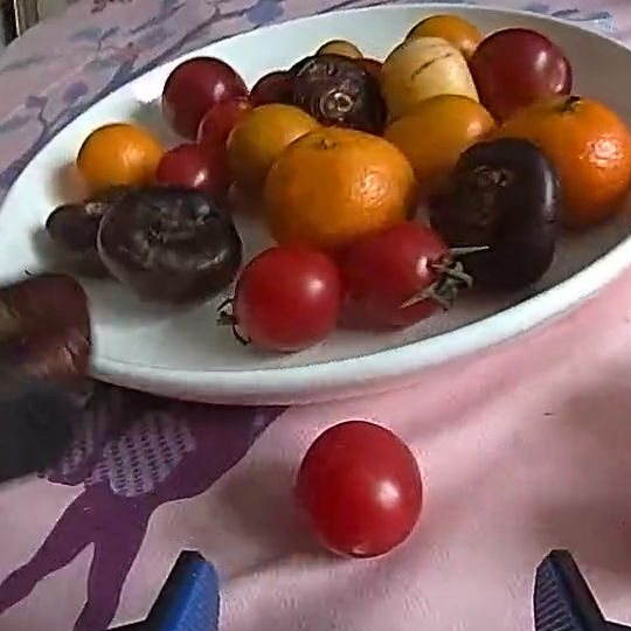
### Jaw opening for the tomato @ column 358, row 483? Report lengths in cm. Tell me briefly.
Width-wise, the tomato @ column 358, row 483 comes in at 2.7 cm.

### What's the depth to the dark fruit @ column 170, row 244? Report lengths in cm. Answer in a sentence.
Seen from the camera, the dark fruit @ column 170, row 244 lies at a depth of 21.0 cm.

### Looking at this photo, what's the depth of the tomato @ column 358, row 483? Report lengths in cm. Answer in a sentence.
From the viewpoint of this photo, the tomato @ column 358, row 483 is 15.4 cm away.

